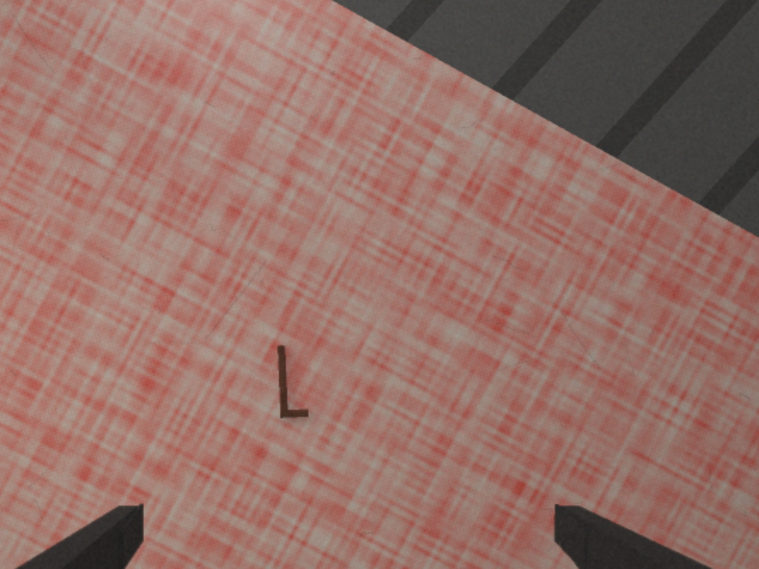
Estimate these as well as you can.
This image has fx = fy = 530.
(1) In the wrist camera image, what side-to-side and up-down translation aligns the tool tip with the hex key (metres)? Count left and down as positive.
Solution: (0.023, -0.016)
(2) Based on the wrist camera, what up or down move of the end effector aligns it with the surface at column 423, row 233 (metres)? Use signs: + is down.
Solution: -0.086
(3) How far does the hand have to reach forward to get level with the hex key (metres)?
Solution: 0.101
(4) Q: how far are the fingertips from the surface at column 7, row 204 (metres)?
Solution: 0.204
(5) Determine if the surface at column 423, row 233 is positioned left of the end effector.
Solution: No
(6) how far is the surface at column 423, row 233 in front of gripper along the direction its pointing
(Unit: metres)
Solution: 0.104
